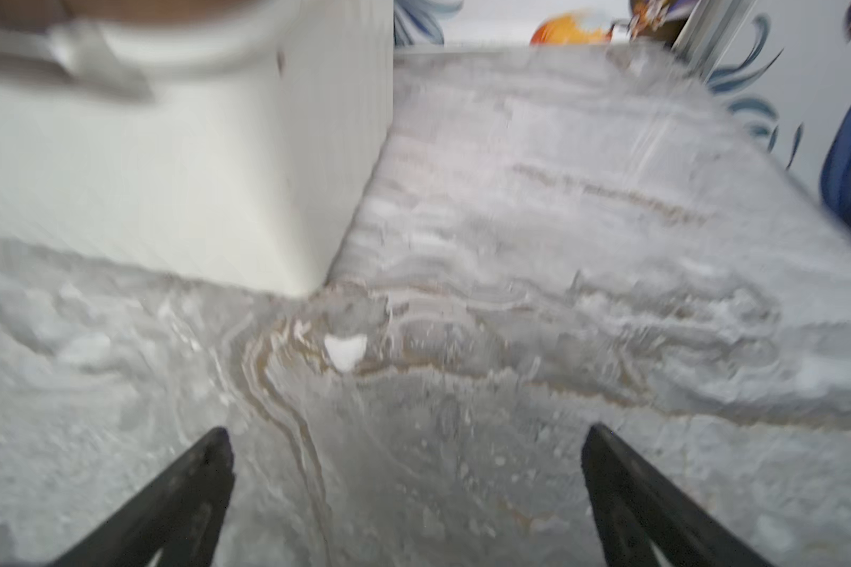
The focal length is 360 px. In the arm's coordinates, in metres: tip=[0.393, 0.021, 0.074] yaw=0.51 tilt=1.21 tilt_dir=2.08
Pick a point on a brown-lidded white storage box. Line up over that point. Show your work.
Brown-lidded white storage box: pixel (165, 153)
Where the gripper would land: (413, 497)
Gap right in the image ≈ -0.084 m
Gap up in the image ≈ 0.075 m
Image right, in the arm's axes = (cos(yaw), sin(yaw)) = (cos(0.51), sin(0.51)) = (0.873, 0.488)
Image up, in the arm's axes = (-sin(yaw), cos(yaw)) = (-0.488, 0.873)
Move = gap right · image right + gap up · image up = -0.084 · (0.873, 0.488) + 0.075 · (-0.488, 0.873) = (-0.110, 0.024) m
Target = tip + move = (0.393, 0.021) + (-0.110, 0.024) = (0.283, 0.045) m
Length of the move = √((-0.110)² + 0.024²) = 0.113 m
Lined up already (within 0.02 m)? 0.113 ≥ 0.02, so no
